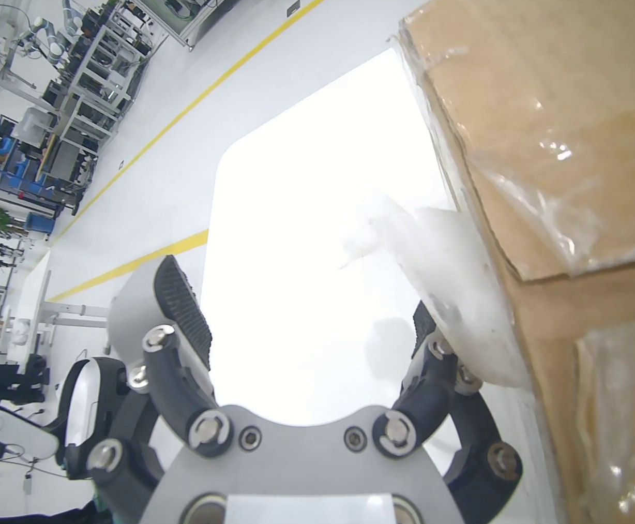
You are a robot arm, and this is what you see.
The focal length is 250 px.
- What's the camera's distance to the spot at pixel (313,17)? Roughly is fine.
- 149 centimeters
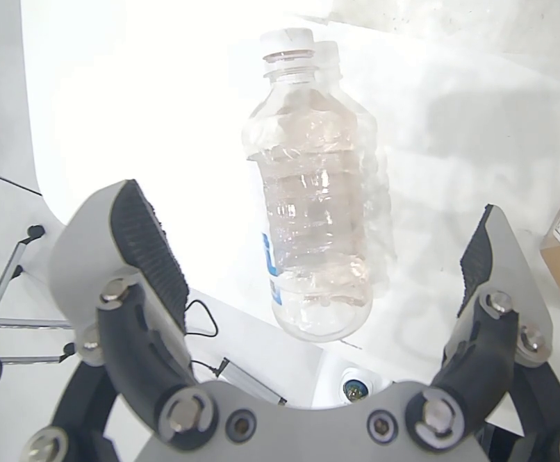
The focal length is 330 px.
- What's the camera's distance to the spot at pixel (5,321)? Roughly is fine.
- 129 centimeters
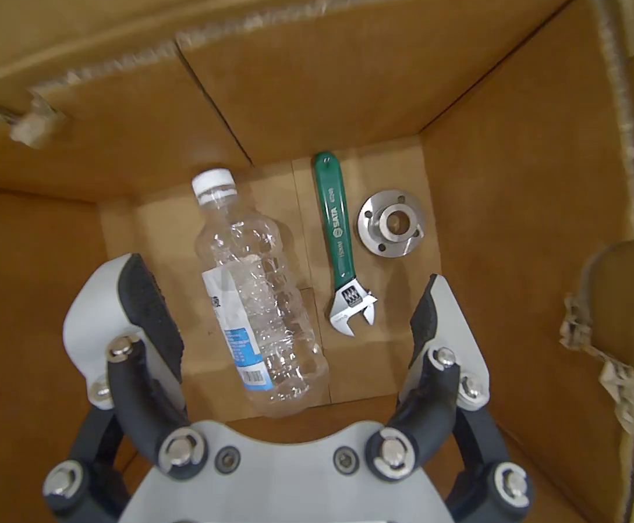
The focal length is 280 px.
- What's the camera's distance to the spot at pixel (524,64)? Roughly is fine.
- 13 centimeters
